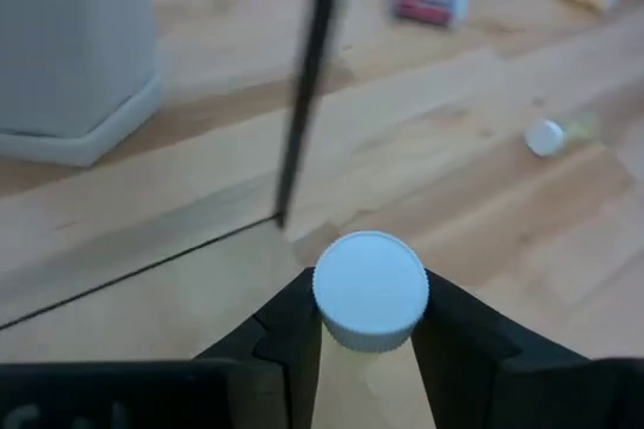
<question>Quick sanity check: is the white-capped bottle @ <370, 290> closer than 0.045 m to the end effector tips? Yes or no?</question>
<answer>yes</answer>
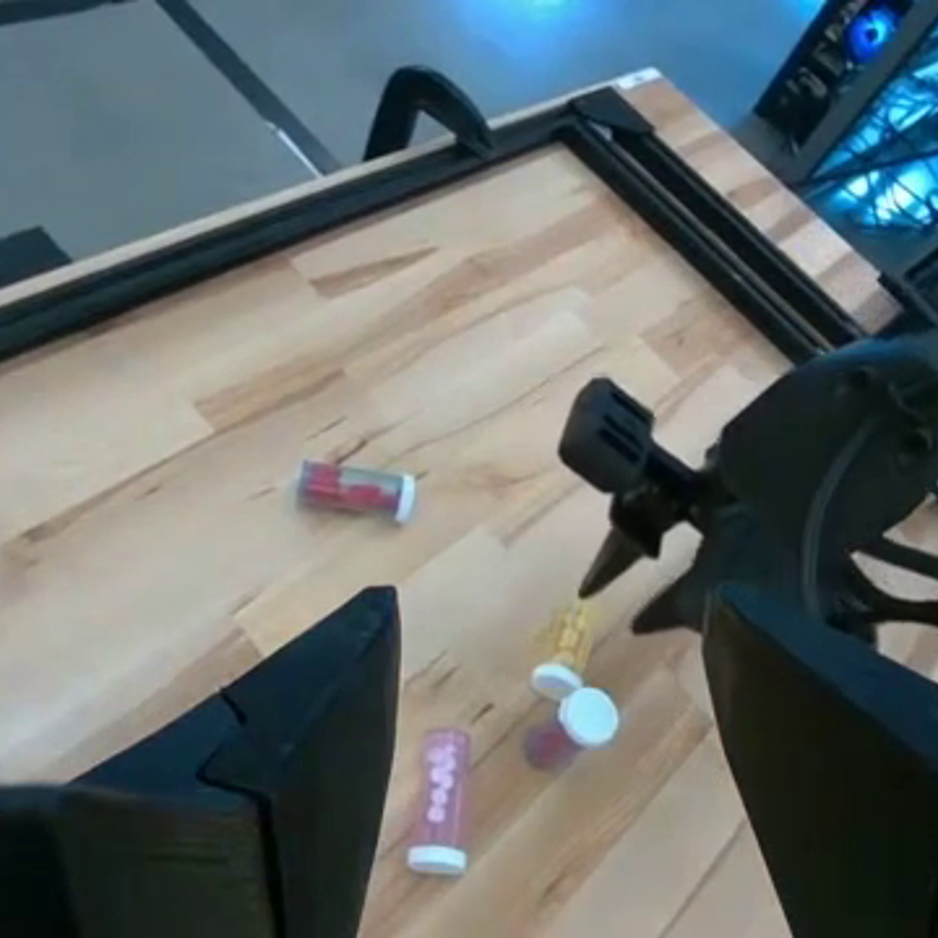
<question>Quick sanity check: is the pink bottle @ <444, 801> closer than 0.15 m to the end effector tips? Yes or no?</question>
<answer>no</answer>
